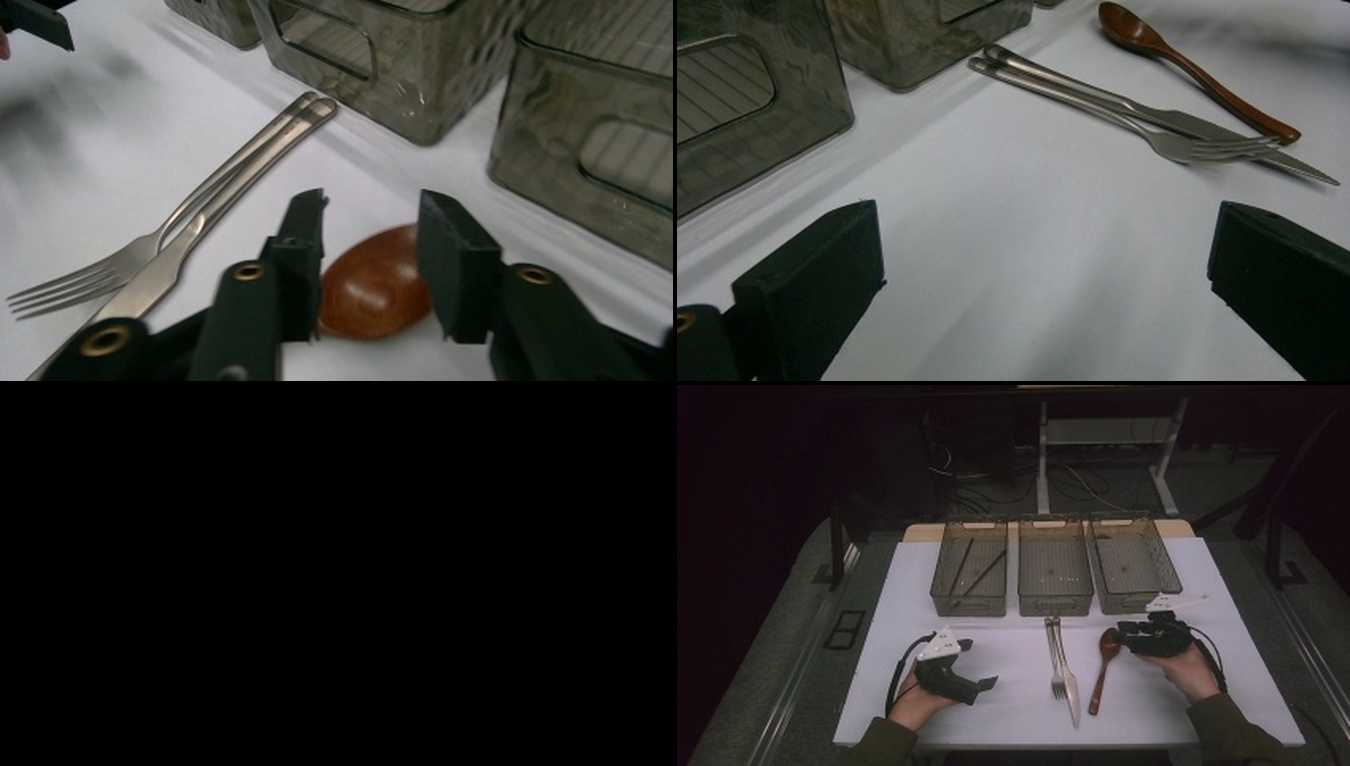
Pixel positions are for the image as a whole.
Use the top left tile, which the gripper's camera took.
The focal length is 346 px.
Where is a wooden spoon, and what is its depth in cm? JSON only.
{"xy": [373, 289], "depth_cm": 13.5}
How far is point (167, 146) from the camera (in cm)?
23.2
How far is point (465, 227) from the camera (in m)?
0.08
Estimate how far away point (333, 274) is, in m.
0.14
